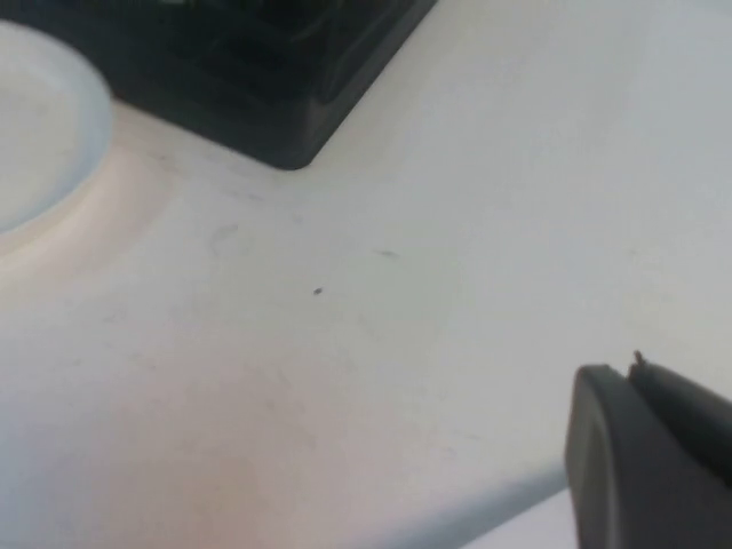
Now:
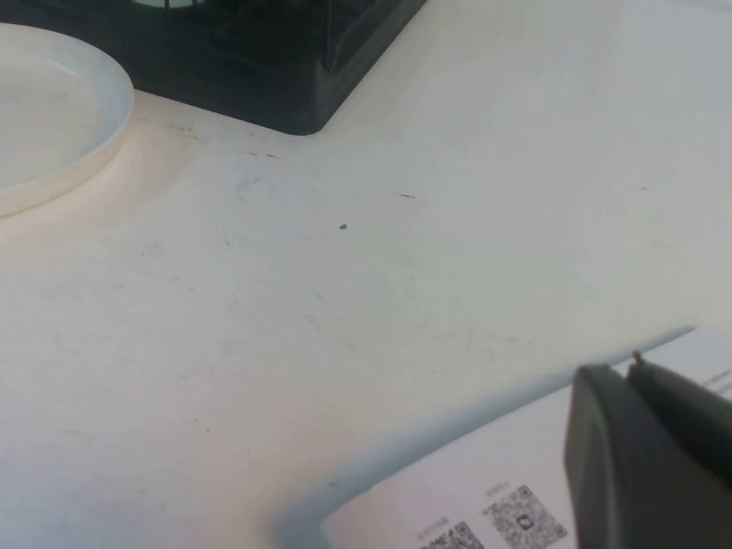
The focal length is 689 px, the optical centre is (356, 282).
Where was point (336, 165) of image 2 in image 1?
[320, 210]
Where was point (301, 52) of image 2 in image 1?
[290, 88]
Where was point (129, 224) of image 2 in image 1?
[96, 280]
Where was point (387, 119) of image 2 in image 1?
[380, 153]
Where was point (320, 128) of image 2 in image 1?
[308, 163]
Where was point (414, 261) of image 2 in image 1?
[388, 337]
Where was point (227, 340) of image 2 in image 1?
[184, 430]
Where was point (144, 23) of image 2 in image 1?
[127, 39]
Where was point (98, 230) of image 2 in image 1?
[63, 287]
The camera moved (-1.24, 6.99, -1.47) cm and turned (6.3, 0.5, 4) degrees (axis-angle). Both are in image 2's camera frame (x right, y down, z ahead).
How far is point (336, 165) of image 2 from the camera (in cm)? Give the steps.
Match in image 1: (320, 210)
Lens distortion: small
Corrected for the turn = (320, 210) rotated by (-6.3, -0.5, -4) degrees = (312, 289)
Shift in y = 289 − 165 = 124 px
Pixels from centre = 289 − 282 = 7 px
Depth = (focal length × move down − pixels from centre × move ahead) ÷ shift = (689 × 6.99 − 7 × (-1.47)) ÷ 124 = (4816.11 − (-10.29)) ÷ 124 = 4826.4 ÷ 124 = 38.9 cm
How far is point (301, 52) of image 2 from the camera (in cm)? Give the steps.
Match in image 1: (290, 88)
Lens distortion: small
Corrected for the turn = (290, 88) rotated by (-6.3, -0.5, -4) degrees = (275, 173)
Shift in y = 173 − 52 = 121 px
Pixels from centre = 173 − 282 = -109 px
Depth = (focal length × move down − pixels from centre × move ahead) ÷ shift = (689 × 6.99 − (-109) × (-1.47)) ÷ 121 = (4816.11 − 160.23) ÷ 121 = 4655.88 ÷ 121 = 38.5 cm
